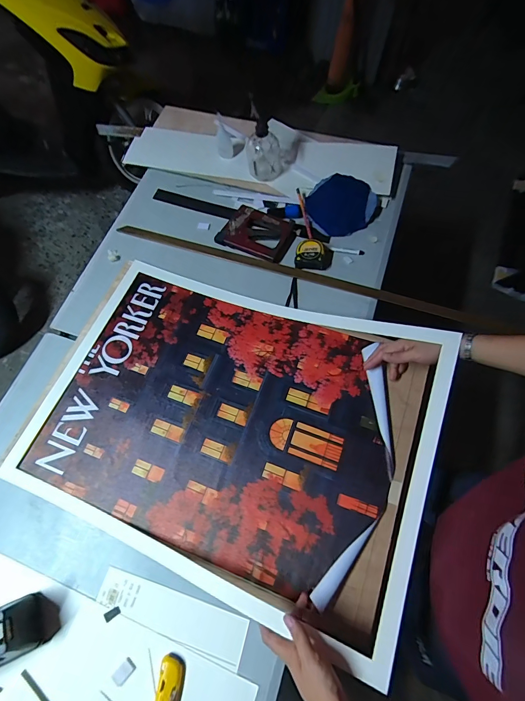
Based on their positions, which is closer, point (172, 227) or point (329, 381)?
point (329, 381)

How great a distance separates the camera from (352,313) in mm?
799

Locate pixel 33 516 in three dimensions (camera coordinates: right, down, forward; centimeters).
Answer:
(-42.5, 30.9, 65.6)

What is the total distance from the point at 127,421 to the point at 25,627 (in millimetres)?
352

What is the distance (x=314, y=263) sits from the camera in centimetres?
82.2

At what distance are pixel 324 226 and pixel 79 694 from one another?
39.88 inches

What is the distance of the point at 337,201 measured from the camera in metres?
0.899

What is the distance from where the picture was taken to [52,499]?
65.9cm

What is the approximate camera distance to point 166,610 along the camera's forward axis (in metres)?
0.594

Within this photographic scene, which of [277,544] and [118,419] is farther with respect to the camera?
[118,419]

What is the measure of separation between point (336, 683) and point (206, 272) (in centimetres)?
75.2

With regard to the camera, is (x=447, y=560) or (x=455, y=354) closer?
(x=447, y=560)

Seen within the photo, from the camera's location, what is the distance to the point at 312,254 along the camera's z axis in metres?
0.815

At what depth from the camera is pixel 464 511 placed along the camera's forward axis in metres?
0.505

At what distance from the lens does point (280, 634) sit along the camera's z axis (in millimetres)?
504

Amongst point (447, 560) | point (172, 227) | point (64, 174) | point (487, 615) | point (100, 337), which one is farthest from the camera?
point (64, 174)

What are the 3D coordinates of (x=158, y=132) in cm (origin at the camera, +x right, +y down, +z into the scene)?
(-29.8, -62.5, 100.0)

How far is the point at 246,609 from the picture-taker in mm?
526

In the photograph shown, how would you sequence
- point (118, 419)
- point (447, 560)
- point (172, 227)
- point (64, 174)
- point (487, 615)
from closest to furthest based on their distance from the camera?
1. point (487, 615)
2. point (447, 560)
3. point (118, 419)
4. point (172, 227)
5. point (64, 174)

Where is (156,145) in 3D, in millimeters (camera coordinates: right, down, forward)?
(-306, -594, 1012)

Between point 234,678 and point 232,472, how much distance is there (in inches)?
11.97

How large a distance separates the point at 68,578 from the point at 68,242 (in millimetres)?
1608

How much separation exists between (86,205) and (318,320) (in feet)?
5.554
